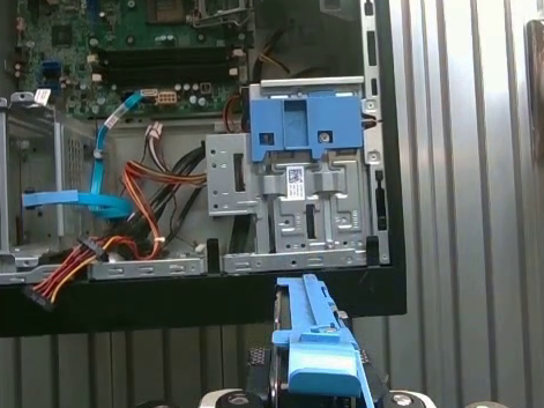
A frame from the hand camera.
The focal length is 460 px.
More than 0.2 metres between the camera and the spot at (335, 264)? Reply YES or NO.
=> YES
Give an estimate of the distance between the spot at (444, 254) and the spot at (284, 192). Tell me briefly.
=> 0.256 metres
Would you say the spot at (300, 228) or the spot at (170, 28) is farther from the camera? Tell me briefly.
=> The spot at (170, 28) is further.
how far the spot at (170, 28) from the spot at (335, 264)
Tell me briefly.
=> Roughly 0.316 metres in a straight line.
